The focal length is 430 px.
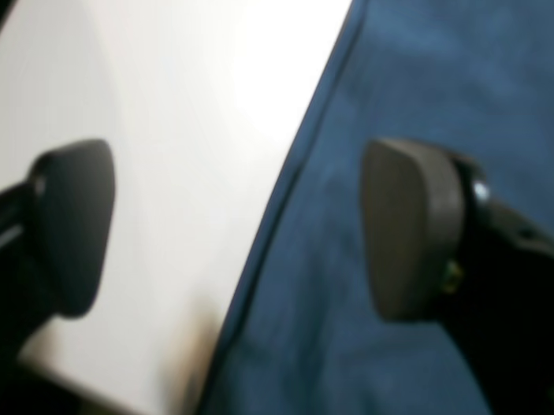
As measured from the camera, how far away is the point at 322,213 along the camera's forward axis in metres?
0.23

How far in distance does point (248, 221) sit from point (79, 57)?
0.13m

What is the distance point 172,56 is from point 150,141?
0.05 m

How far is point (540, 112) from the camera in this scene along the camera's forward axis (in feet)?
0.81

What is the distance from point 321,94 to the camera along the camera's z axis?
234 mm

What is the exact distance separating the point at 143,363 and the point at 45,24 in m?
0.19

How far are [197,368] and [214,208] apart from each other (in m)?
0.08

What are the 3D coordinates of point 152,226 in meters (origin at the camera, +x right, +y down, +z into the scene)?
(-0.065, 0.010, 0.219)

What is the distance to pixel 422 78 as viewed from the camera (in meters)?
0.24

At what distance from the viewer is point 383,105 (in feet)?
0.78

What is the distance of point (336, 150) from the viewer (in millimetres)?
232

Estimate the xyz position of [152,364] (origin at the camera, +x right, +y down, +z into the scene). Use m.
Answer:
(-0.063, 0.079, 0.213)

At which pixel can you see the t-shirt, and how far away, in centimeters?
(518, 64), 24.7 centimeters

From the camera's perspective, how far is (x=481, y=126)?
0.24 m

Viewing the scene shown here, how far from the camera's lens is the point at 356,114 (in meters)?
0.23
